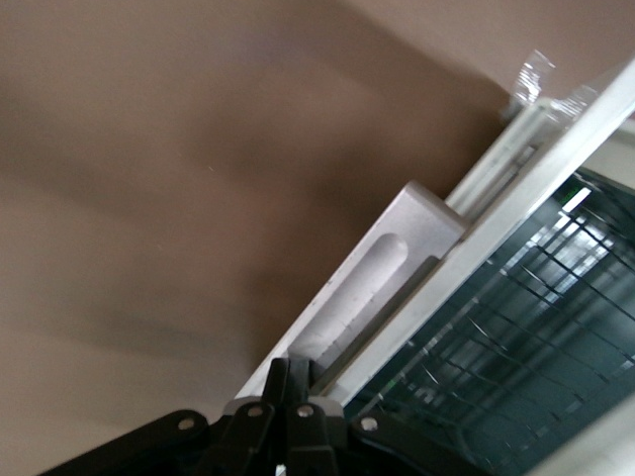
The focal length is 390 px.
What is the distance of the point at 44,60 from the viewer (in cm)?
21.4

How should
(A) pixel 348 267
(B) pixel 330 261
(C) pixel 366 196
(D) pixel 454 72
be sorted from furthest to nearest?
1. (B) pixel 330 261
2. (C) pixel 366 196
3. (D) pixel 454 72
4. (A) pixel 348 267

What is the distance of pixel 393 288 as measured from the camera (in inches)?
7.11

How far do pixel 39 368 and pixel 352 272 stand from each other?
0.293 m

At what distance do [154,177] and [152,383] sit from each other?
199 millimetres

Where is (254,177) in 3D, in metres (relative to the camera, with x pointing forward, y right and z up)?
(0.272, -0.044, 0.042)

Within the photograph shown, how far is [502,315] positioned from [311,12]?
0.233m

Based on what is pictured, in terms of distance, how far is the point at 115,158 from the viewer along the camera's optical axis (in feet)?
0.813

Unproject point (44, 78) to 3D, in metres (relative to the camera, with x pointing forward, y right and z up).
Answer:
(0.219, -0.153, 0.090)

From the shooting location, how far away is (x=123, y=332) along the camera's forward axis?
316 mm

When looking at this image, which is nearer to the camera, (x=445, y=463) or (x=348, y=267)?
(x=445, y=463)

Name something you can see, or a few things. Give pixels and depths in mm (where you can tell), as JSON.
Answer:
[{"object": "silver bar handle", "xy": [376, 291], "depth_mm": 182}, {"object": "dark glass", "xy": [517, 329]}]

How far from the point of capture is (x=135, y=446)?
9.1 cm

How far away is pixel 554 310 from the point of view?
269 mm

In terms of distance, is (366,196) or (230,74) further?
(366,196)

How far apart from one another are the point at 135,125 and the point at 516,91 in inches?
10.26

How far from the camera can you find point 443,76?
263 millimetres

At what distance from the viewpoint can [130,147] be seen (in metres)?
0.246
